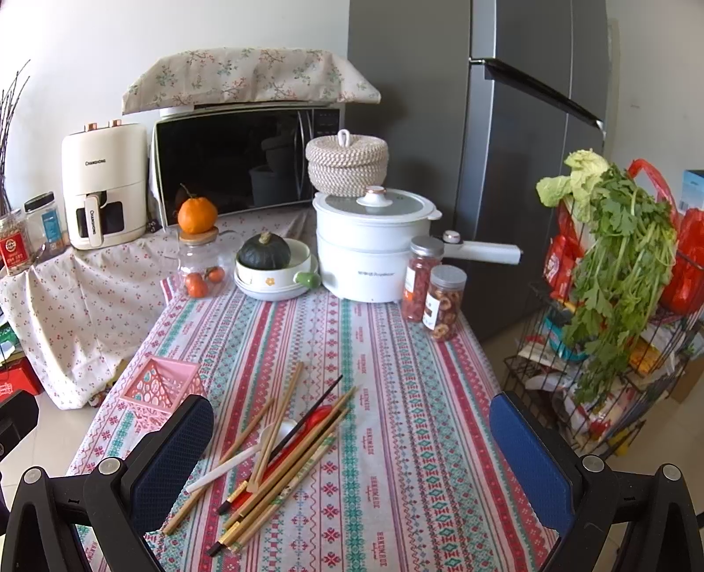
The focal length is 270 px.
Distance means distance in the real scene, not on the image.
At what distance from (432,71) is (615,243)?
2.171 ft

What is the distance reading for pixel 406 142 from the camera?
2.733 ft

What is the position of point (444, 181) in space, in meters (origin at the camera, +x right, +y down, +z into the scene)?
(0.228, -0.289, 0.762)

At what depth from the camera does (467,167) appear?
0.69 metres

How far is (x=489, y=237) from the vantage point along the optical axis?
771 mm

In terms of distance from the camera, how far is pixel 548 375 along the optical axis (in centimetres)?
52.9

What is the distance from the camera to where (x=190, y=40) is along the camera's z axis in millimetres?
668

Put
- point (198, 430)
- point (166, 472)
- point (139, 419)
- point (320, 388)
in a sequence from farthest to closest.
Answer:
1. point (320, 388)
2. point (139, 419)
3. point (198, 430)
4. point (166, 472)

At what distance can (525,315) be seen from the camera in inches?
45.33

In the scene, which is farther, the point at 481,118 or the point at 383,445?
the point at 481,118

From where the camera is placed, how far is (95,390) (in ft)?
2.02

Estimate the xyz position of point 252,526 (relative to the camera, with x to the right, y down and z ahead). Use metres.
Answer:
(-0.104, 0.235, 0.259)

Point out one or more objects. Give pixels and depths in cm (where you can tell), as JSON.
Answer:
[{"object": "white electric pot", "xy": [375, 246], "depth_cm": 55.9}, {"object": "bowl", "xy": [276, 272], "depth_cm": 58.6}, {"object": "upright pink perforated holder", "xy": [161, 389], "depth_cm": 35.0}, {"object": "wire rack", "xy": [543, 361]}, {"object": "glass jar", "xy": [203, 268]}, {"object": "red spoon", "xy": [317, 414], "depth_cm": 39.9}]

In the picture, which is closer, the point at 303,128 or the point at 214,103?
the point at 214,103

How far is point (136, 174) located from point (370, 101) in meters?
0.61

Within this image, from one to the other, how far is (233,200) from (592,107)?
129.4 centimetres

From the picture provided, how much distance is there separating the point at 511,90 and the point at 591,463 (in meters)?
0.80

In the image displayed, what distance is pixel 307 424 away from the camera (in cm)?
38.8
